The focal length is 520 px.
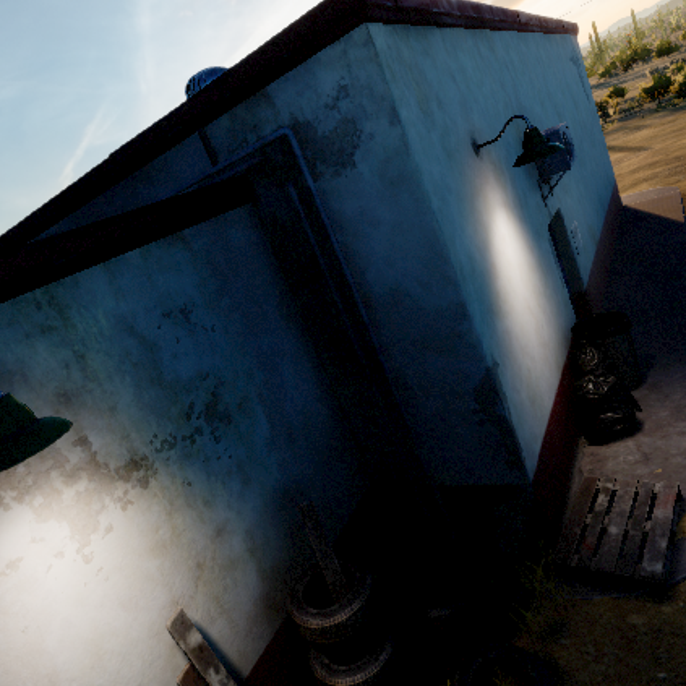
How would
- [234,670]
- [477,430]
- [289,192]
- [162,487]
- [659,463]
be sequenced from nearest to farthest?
[162,487]
[234,670]
[289,192]
[477,430]
[659,463]

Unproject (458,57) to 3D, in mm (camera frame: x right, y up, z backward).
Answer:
(1153, 2923, -5369)

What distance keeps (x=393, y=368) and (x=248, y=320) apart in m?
1.43

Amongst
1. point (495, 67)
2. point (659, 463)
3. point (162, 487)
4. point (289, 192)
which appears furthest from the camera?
point (495, 67)

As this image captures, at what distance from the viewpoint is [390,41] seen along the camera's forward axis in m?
4.01

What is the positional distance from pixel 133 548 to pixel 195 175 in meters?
3.44

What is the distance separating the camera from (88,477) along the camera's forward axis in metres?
3.10

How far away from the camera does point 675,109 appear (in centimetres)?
2992

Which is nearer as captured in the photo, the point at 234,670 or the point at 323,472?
the point at 234,670

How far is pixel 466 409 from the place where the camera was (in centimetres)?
478

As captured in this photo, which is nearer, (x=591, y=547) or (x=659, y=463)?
(x=591, y=547)

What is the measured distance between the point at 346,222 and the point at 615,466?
392 centimetres

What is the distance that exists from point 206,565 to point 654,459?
465cm

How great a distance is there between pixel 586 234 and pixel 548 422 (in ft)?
17.5

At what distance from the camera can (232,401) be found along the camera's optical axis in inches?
165

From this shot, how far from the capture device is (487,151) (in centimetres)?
561

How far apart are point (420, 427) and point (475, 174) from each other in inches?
98.7

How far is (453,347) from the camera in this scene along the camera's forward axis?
4.56 m

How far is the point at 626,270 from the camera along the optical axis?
35.9ft

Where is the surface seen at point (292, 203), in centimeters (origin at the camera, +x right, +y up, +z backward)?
(-47, 126, -462)

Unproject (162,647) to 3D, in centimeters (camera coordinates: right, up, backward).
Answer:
(-119, -199, -335)

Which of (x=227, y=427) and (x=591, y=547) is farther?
(x=591, y=547)

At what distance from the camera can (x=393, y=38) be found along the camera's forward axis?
4.08 m
